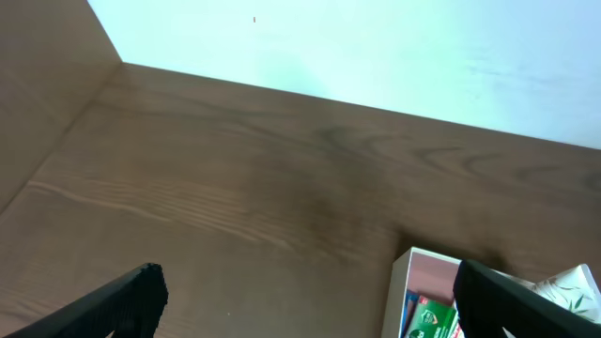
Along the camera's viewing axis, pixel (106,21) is 645 mm out.
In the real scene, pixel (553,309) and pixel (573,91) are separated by 678 mm, point to point.
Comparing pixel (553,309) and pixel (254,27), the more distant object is pixel (254,27).
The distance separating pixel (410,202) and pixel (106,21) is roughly 731 mm.
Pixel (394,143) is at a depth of 637 mm.
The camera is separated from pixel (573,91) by 549 mm.
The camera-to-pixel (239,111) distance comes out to 669 mm.
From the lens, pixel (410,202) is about 567 mm away.
